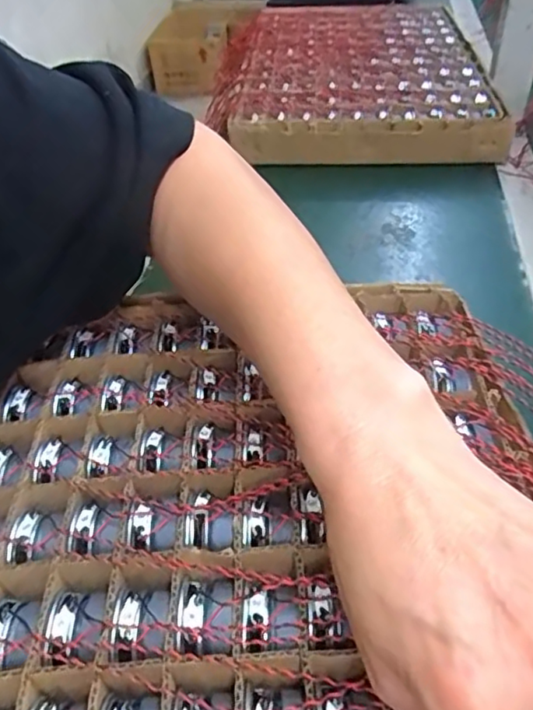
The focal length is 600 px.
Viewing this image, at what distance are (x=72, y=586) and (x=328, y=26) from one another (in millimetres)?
856

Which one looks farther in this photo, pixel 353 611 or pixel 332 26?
pixel 332 26

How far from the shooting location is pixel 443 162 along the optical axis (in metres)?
0.593

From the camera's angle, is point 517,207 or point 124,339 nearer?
point 124,339

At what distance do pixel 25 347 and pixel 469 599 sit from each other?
9.42 inches

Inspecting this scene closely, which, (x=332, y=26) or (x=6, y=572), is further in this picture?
(x=332, y=26)

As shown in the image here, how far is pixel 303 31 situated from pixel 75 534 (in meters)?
0.792

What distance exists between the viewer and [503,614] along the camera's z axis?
167mm

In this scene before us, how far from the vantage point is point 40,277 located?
0.946 ft

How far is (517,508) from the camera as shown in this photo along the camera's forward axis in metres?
0.196

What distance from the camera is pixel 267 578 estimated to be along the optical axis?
0.809 ft

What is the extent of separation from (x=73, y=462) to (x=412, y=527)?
0.587 feet

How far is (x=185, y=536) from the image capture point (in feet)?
0.889

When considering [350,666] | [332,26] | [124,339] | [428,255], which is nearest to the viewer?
[350,666]

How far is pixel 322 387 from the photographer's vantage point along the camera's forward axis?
226 mm

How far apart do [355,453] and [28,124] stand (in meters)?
0.198

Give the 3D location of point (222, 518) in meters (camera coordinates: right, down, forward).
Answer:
(-0.020, 0.074, 0.275)

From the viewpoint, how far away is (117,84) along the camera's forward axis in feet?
1.001

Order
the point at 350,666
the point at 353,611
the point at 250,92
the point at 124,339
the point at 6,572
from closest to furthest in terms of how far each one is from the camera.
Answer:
1. the point at 353,611
2. the point at 350,666
3. the point at 6,572
4. the point at 124,339
5. the point at 250,92

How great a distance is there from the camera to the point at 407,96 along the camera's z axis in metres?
0.654

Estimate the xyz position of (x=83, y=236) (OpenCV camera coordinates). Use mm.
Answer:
(-89, -58, 294)

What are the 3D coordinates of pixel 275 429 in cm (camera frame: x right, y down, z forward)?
(0.5, 3.8, 30.6)

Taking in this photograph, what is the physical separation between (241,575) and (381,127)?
48.8 cm
